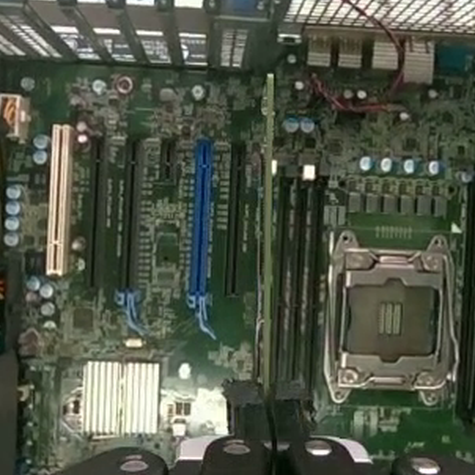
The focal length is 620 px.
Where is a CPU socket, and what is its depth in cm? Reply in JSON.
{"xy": [390, 326], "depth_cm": 36.9}
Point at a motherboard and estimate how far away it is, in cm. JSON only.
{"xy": [318, 224], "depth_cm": 36.6}
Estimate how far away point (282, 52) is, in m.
0.37
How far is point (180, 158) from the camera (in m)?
0.37
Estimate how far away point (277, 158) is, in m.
0.37
